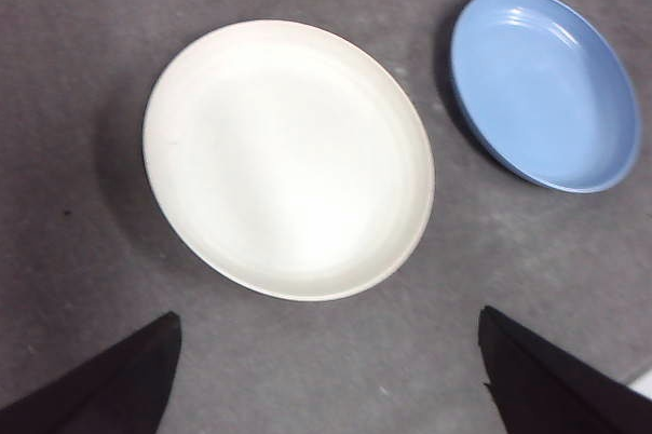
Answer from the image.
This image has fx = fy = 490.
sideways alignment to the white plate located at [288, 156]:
3.2 centimeters to the left.
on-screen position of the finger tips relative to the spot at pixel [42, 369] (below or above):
Above.
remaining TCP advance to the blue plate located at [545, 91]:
36.5 centimeters.
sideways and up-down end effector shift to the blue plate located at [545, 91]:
19.9 centimeters to the right, then 1.0 centimeters up.
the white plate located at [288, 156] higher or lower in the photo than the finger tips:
Higher.
